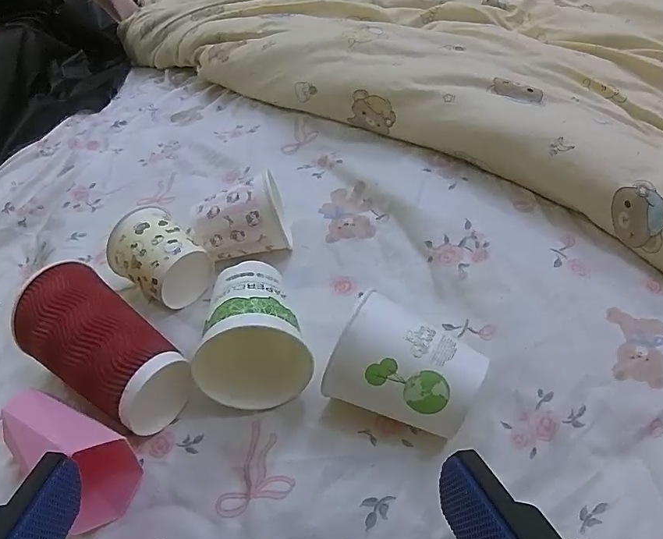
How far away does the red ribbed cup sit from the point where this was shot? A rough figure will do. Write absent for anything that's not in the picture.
I'd say 28cm.
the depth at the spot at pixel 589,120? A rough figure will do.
About 38cm from the camera.
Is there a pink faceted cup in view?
yes
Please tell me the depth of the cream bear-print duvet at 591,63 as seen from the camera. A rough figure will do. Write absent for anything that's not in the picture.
The cream bear-print duvet at 591,63 sits about 48cm away.
